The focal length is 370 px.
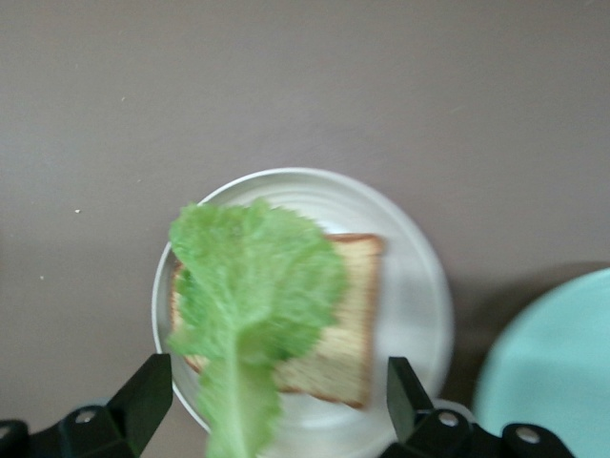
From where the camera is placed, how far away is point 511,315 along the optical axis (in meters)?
0.241

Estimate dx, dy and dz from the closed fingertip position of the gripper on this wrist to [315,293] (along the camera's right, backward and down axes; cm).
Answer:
(1.6, -6.6, -2.1)

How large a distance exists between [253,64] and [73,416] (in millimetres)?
248

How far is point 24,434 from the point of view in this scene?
10.2cm

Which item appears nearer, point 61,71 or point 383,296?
point 383,296

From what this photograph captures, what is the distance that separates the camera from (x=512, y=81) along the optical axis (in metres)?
0.240

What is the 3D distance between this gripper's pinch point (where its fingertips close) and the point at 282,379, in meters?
0.097

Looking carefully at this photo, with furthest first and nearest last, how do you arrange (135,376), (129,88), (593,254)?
(129,88) → (593,254) → (135,376)

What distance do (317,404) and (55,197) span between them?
0.272 m

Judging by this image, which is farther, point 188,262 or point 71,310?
point 71,310

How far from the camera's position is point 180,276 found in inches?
10.25

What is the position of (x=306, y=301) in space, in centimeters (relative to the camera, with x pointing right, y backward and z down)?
(-0.1, -22.9, 4.4)

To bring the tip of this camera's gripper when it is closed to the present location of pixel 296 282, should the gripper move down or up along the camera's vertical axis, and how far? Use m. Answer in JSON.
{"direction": "up", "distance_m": 0.027}

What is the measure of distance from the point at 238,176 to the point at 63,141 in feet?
0.527

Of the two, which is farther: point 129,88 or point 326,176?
point 129,88

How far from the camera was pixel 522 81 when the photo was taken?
239 millimetres

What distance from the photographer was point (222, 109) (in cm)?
28.0

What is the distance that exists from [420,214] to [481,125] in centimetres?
7.1

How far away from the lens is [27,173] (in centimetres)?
31.5

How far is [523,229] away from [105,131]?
12.73 inches

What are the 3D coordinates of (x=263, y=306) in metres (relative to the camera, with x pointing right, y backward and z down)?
(-0.027, -0.225, 0.046)

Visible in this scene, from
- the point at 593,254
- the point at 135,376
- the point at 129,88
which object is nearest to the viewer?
the point at 135,376

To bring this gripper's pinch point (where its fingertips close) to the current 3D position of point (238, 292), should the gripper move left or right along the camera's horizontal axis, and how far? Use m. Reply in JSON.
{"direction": "left", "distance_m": 0.031}

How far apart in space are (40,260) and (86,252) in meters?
0.047

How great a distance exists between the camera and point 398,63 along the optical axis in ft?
0.834

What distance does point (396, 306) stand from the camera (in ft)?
0.814

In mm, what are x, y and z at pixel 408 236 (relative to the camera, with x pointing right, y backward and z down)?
(63, -231, 3)
